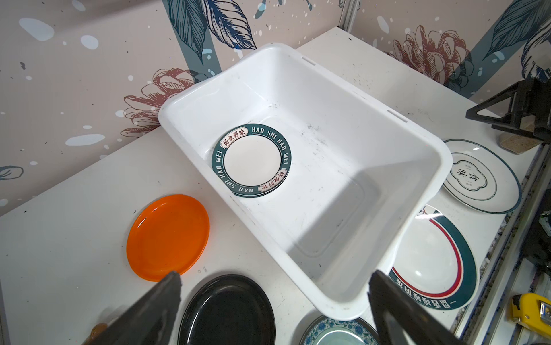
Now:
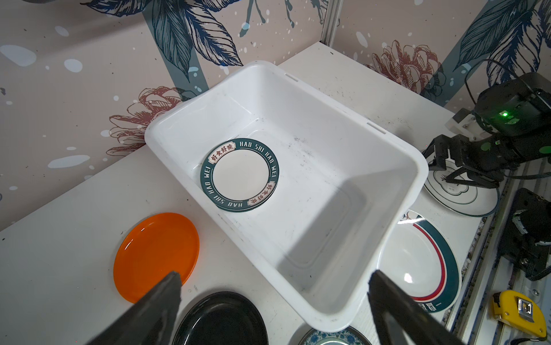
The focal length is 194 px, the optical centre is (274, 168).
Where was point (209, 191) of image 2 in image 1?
[220, 175]
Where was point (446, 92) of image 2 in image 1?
[473, 83]
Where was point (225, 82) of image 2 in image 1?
[239, 64]
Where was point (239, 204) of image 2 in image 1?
[250, 189]
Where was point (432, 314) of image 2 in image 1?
[445, 312]
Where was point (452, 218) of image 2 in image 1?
[470, 214]
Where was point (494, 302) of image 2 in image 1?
[514, 304]
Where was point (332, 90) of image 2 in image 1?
[349, 78]
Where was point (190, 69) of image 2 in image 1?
[204, 51]
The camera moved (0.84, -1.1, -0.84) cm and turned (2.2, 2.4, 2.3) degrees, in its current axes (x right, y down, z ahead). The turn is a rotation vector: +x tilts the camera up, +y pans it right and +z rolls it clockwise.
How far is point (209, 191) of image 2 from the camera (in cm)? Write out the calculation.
Same point in image 1: (220, 175)
Lens distortion: small
Corrected for the turn = (220, 175) rotated by (-2.2, -2.4, -2.3) degrees = (211, 185)
Disparity in y = 185 - 191 = -6 px, too small to triangulate
Depth ~ 43.0 cm
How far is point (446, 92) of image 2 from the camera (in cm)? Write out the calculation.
Same point in image 1: (473, 83)
Lens distortion: small
Corrected for the turn = (473, 83) rotated by (-2.2, -2.4, -2.3) degrees = (451, 88)
Disparity in x = 451 - 446 = 5 px, too small to triangulate
Depth ~ 64.5 cm
